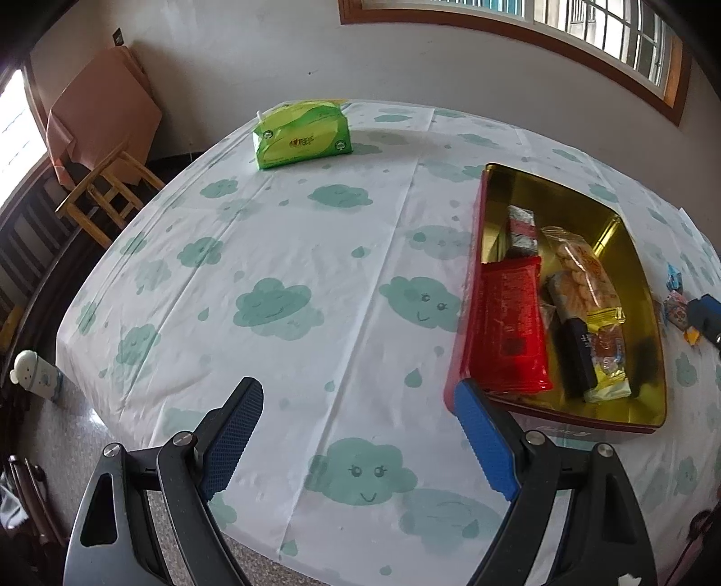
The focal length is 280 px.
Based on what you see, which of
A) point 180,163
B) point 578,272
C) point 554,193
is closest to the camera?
point 578,272

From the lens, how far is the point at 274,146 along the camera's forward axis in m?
0.314

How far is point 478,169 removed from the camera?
31.0 centimetres

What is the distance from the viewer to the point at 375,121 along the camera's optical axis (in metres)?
0.412

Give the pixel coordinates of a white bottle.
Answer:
(34, 374)

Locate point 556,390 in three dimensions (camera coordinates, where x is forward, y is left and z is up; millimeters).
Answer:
(161, -146, -62)

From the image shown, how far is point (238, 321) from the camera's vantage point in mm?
213

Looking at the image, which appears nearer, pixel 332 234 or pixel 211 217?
pixel 332 234

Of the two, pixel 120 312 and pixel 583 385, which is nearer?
pixel 583 385

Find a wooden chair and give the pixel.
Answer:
(118,185)

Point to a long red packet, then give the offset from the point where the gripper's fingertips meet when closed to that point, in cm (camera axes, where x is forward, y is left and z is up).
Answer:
[512, 325], offset (2.6, -9.7, 2.3)

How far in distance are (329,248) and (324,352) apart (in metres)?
0.100

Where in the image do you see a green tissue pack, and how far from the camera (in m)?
(302, 135), 0.311 m

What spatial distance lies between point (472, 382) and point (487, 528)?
0.377 feet

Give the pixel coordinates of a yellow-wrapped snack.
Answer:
(606, 356)

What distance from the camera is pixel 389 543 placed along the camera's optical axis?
12.1 centimetres

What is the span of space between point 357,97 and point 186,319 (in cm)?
125.3

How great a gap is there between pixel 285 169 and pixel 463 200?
0.768 feet

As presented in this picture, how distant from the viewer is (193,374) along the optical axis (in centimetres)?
18.9

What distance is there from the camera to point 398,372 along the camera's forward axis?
0.182 meters

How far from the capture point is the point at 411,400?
0.171 meters

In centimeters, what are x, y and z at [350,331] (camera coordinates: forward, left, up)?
(20.1, 0.6, -1.8)
